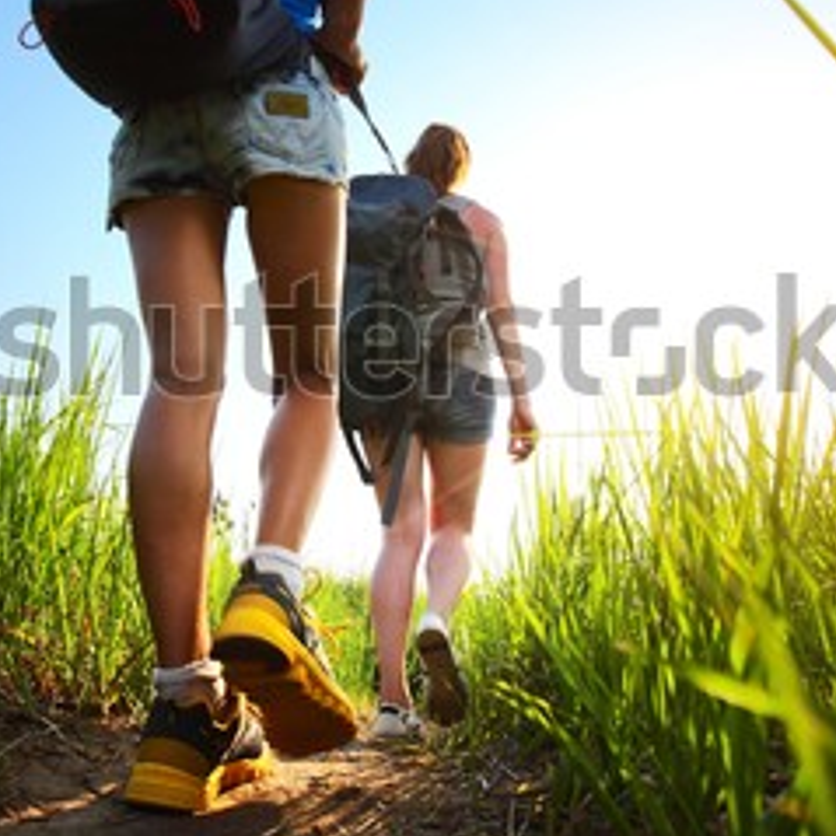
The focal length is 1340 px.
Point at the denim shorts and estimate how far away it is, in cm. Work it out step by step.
Pixel: (232, 141)
Opposite edges: (113, 169), (341, 117)
Size in pixels = sqrt((341 - 113)^2 + (169 - 117)^2) = 234 px
Actual size ≈ 32.1 cm
Distance from the camera = focal length * actual size / size in pixels = 1340 * 32.1 / 234 = 183.8 cm
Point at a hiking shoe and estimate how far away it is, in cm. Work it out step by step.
Pixel: (281, 666)
Opposite edges: (243, 568), (327, 750)
Size in pixels = sqrt((327 - 243)^2 + (750 - 568)^2) = 200 px
Actual size ≈ 26.2 cm
Distance from the camera = focal length * actual size / size in pixels = 1340 * 26.2 / 200 = 175.5 cm
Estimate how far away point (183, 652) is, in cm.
176.6
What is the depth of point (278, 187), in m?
1.850
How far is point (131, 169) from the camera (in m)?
1.874
